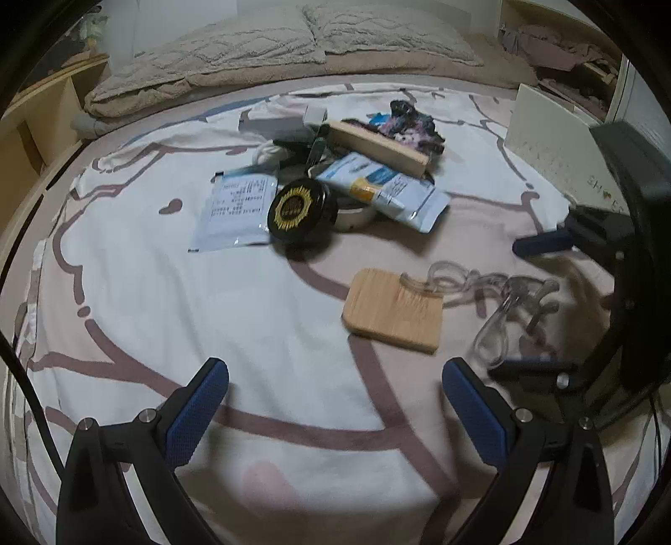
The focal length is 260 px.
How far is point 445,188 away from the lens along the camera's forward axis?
0.210 meters

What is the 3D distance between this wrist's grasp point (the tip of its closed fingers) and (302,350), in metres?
0.017

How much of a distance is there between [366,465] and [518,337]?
0.117 metres

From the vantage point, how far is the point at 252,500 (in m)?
0.086

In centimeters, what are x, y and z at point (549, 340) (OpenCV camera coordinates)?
(14.5, 3.5, 12.6)

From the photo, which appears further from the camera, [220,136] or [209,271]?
[220,136]

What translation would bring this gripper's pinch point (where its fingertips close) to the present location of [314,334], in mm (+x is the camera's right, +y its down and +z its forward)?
(-10, -9, 7)

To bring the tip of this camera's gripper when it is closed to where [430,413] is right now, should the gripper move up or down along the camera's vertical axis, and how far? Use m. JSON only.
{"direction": "down", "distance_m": 0.028}

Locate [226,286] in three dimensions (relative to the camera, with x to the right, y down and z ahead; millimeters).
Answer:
(-69, 0, 156)

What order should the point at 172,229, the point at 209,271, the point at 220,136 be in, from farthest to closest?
the point at 220,136 → the point at 172,229 → the point at 209,271

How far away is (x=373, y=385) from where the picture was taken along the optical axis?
0.397 feet

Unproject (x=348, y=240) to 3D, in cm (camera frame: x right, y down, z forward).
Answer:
(1.0, -3.3, 17.7)

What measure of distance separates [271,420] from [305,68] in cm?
78.3

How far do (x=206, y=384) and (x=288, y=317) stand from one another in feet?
0.213

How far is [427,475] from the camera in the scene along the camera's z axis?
0.092 meters

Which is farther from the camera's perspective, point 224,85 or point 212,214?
point 224,85

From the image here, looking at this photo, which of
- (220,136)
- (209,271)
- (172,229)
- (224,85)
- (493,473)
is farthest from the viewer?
(224,85)

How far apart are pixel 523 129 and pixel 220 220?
0.414 metres

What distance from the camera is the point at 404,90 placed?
1.113 feet

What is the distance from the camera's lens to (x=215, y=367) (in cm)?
9.9

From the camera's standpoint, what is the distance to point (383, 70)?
571 mm

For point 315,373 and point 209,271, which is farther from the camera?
point 209,271

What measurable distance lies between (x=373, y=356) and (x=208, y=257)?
0.131m

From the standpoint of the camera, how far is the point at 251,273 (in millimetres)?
162

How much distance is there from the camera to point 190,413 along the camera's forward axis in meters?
0.072

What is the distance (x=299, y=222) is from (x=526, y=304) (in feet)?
0.535

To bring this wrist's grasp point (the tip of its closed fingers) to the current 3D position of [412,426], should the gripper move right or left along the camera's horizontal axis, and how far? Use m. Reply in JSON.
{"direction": "right", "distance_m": 0.039}
